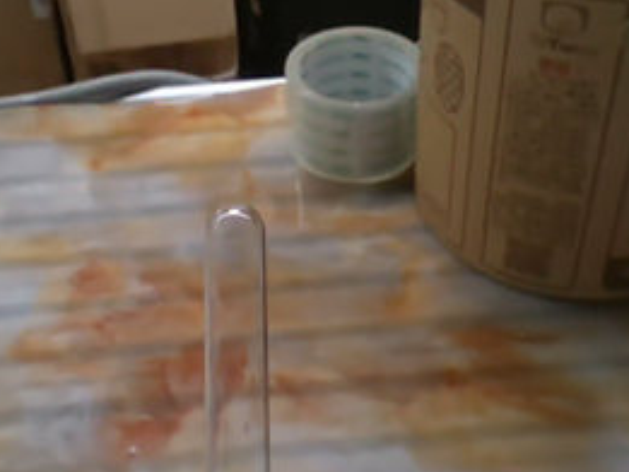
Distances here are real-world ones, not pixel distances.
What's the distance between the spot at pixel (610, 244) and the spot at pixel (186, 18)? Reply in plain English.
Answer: Measured in 3D, the distance from the spot at pixel (610, 244) to the spot at pixel (186, 18) is 56.7 inches.
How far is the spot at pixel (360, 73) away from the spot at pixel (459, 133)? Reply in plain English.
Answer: The actual distance between the spot at pixel (360, 73) and the spot at pixel (459, 133) is close to 6.5 inches.
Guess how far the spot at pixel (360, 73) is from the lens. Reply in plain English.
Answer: The z-distance from the camera to the spot at pixel (360, 73) is 30.1 inches.
